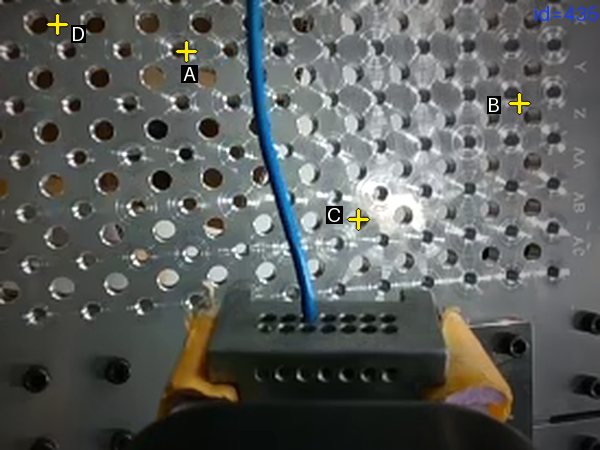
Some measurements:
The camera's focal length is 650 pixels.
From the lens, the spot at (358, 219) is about 279 mm away.
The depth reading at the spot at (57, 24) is 249 mm.
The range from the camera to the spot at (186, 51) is 259 mm.
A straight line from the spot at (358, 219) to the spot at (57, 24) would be 139 mm long.
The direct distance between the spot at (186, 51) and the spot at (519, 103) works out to 143 mm.
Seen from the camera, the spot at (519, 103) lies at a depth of 285 mm.
